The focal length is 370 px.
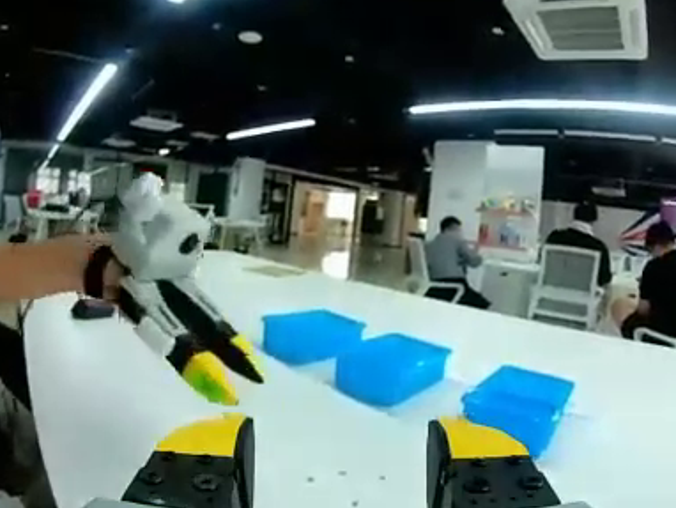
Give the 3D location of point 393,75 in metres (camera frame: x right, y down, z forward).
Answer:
(0.587, -1.877, 3.587)

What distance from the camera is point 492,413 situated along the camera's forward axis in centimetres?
37.8

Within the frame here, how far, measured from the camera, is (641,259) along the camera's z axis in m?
3.722

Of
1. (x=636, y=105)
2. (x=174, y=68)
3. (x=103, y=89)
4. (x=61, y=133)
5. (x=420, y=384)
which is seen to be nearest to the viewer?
(x=420, y=384)

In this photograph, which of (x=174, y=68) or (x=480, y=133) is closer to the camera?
(x=174, y=68)

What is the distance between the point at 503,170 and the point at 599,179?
5.950 ft

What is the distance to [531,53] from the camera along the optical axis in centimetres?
257.3

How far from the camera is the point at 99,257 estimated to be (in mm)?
303

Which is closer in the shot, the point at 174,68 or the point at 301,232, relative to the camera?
the point at 174,68

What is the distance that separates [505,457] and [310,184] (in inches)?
190.54

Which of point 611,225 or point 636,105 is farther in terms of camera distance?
point 611,225

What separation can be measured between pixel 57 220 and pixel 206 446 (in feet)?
20.271

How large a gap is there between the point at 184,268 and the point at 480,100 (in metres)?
4.121

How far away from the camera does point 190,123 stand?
4.862m

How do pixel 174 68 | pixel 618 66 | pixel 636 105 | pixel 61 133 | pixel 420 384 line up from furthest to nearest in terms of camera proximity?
pixel 61 133 → pixel 174 68 → pixel 636 105 → pixel 618 66 → pixel 420 384

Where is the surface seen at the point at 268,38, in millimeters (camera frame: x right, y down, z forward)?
(-662, -2039, 3074)

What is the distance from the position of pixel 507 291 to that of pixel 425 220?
1748 mm

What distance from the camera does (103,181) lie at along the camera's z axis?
4.854 metres

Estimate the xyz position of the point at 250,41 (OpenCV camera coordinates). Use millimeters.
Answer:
(-846, -2046, 3123)

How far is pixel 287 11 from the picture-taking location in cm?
260.1

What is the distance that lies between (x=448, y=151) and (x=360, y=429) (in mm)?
4603

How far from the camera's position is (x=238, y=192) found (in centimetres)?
494.1

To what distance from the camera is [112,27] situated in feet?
8.837
